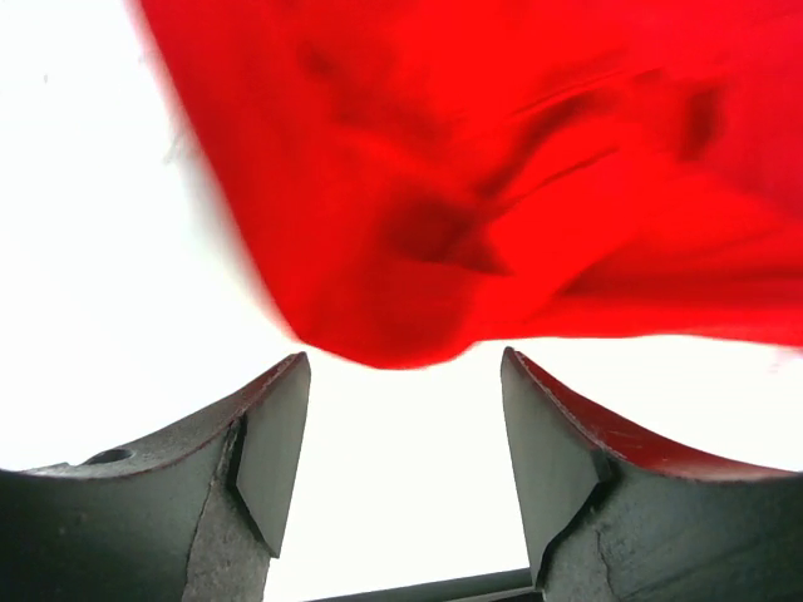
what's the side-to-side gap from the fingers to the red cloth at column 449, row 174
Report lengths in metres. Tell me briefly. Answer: Probably 0.02 meters to the right.
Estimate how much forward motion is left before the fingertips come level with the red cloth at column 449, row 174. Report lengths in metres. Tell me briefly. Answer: It's 0.11 meters.
